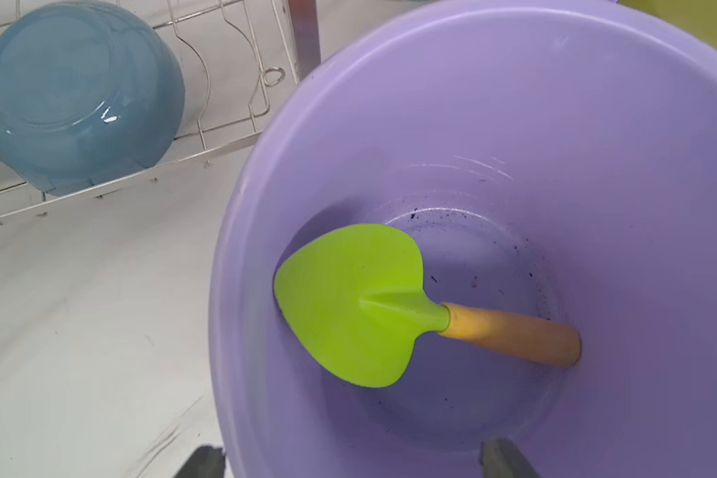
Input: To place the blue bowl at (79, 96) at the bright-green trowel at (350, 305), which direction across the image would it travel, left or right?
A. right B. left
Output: A. right
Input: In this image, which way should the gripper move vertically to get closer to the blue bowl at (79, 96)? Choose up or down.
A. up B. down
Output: A. up
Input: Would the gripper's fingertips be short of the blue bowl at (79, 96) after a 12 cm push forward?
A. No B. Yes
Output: B. Yes
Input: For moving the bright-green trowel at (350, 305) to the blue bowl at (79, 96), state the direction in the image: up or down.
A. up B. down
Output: A. up
